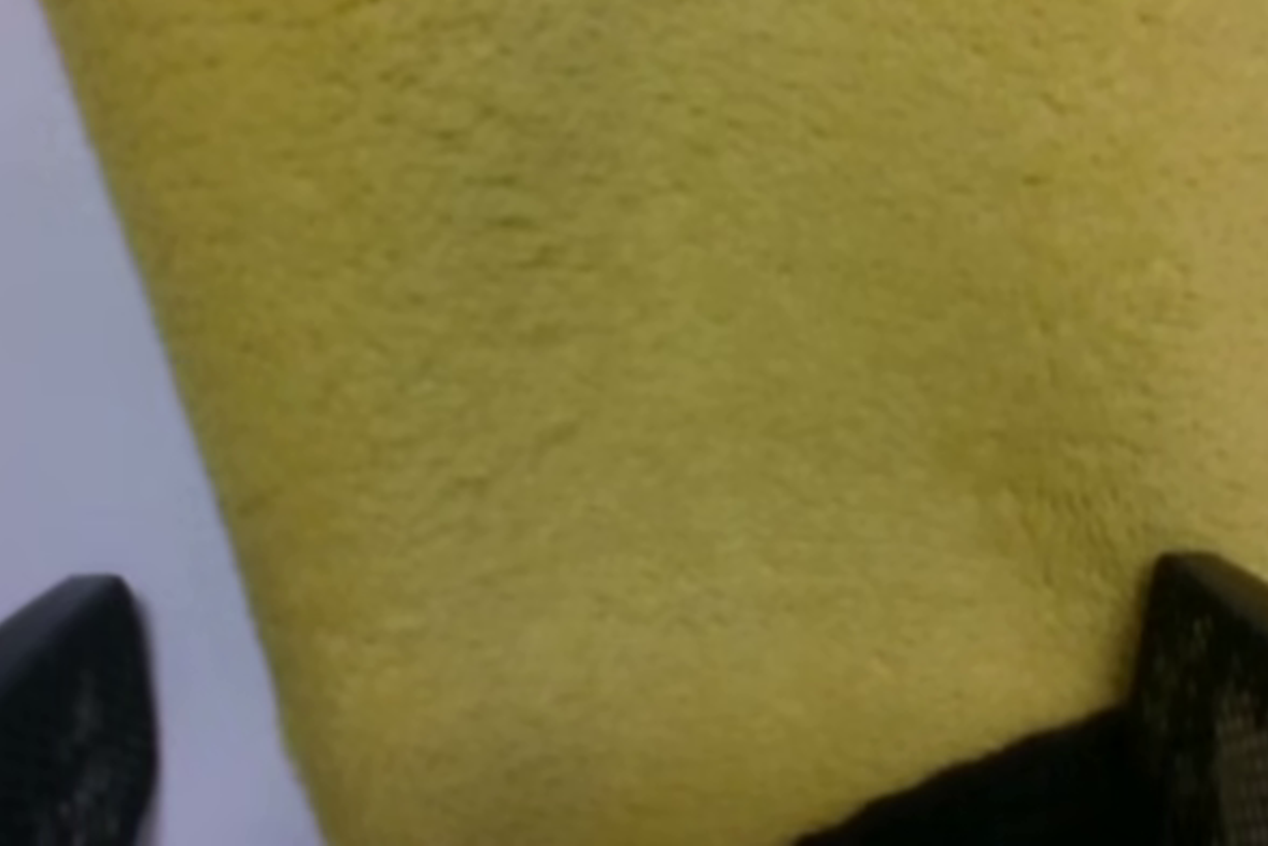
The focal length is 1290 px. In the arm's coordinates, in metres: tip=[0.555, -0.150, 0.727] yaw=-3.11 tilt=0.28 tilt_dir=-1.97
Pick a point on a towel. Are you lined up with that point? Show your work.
Towel: pixel (707, 242)
Spot straight below the gripper: (636, 669)
Offset right in the picture ≈ 0.005 m
Offset up in the picture ≈ 0.039 m
Picture right, in the arm's axes = (cos(yaw), sin(yaw)) = (cos(-3.11), sin(-3.11)) = (-1.000, -0.032)
Picture up, in the arm's axes = (-sin(yaw), cos(yaw)) = (0.032, -1.000)
Move = offset right · picture right + offset up · picture up = 0.005 · (-1.000, -0.032) + 0.039 · (0.032, -1.000) = (-0.004, -0.039) m
Goal = tip + move = (0.555, -0.150) + (-0.004, -0.039) = (0.551, -0.189) m
Distance to move = √((-0.004)² + (-0.039)²) = 0.039 m
Lined up (within 0.02 m)? 0.039 ≥ 0.02, so no
